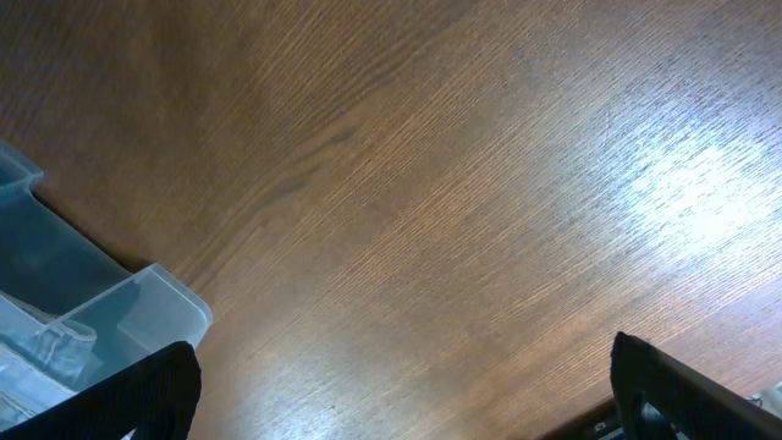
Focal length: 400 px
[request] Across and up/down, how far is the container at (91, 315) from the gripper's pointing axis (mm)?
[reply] The in-plane displacement from the gripper axis to the container at (91, 315) amounts to 213 millimetres to the left and 109 millimetres down.
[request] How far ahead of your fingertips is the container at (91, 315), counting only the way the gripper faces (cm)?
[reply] In the gripper's forward direction, the gap from the tips to the container at (91, 315) measures 15.3 centimetres.
